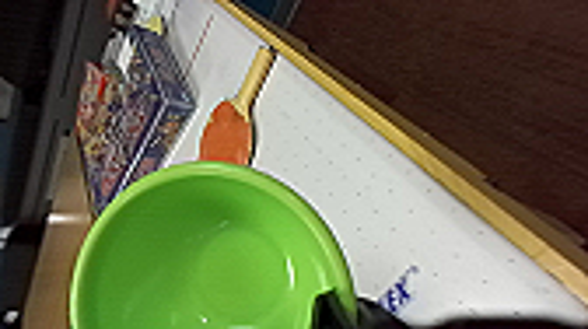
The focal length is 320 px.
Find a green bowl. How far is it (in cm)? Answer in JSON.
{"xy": [211, 253], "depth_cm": 17.6}
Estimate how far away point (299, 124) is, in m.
0.41
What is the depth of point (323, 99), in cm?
38.1
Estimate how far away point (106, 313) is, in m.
0.15
